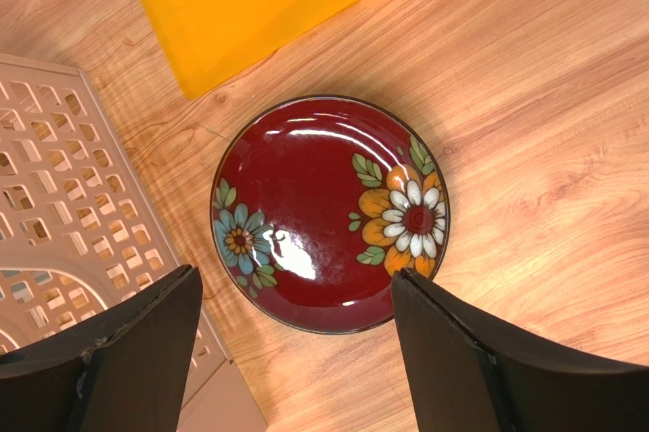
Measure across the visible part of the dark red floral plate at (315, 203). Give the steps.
True size ~ 16.0 cm
Edges: (243, 294), (413, 130)
Size in the image = sqrt((413 - 243)**2 + (294 - 130)**2) = 236 px
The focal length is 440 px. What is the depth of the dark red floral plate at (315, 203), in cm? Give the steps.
Depth = focal length * true size / size in the image = 440 * 16.0 / 236 = 29.8 cm
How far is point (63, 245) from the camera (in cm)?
25.0
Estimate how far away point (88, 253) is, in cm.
26.3
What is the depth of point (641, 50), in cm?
24.1
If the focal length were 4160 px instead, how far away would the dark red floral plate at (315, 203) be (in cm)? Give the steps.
Depth = focal length * true size / size in the image = 4160 * 16.0 / 236 = 282.0 cm
